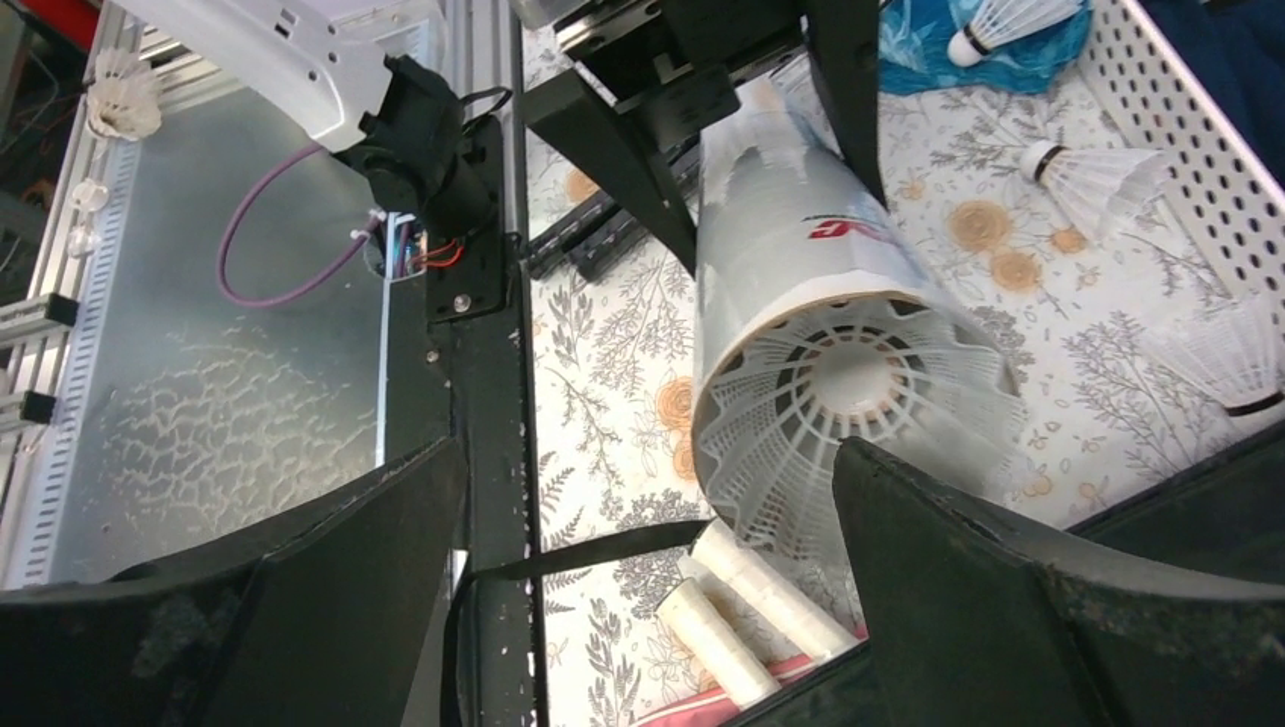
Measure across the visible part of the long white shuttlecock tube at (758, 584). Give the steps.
Physical size ≈ 9.8 cm
Edges: (702, 535), (838, 653)
Size in the image = √((838 - 702)² + (653 - 535)²) = 180 px
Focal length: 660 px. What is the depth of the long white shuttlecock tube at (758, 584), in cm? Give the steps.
Distance = focal length · physical size / size in the image = 660 · 9.8 / 180 = 35.9 cm
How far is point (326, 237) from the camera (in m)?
0.613
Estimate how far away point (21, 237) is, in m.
1.881
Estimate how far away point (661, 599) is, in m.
0.427
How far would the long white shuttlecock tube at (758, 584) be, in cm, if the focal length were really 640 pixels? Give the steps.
Distance = focal length · physical size / size in the image = 640 · 9.8 / 180 = 34.8 cm
